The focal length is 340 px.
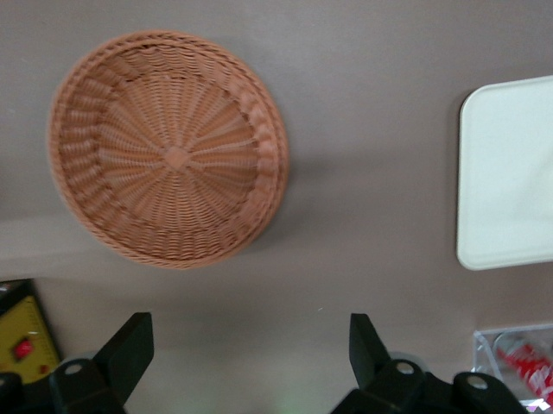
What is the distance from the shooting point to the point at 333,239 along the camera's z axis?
1.655 ft

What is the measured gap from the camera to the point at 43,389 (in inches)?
4.00

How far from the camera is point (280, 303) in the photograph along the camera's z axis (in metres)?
0.539

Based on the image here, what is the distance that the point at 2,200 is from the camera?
485 mm

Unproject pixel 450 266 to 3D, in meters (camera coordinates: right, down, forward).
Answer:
(0.267, 0.086, 0.519)

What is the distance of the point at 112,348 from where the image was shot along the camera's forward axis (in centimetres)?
11.8

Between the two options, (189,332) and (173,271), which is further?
(189,332)

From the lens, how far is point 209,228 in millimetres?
479

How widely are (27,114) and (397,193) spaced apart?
522mm

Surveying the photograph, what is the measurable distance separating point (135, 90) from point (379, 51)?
12.44 inches

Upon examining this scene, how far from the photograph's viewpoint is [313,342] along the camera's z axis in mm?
563

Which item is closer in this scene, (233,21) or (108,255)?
(233,21)

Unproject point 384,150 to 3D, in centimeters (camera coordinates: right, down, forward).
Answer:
(14.7, -8.5, 46.3)

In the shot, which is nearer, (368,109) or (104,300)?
(368,109)

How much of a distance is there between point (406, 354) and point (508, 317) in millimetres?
175

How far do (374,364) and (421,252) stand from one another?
0.440 meters

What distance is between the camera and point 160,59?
0.400 metres
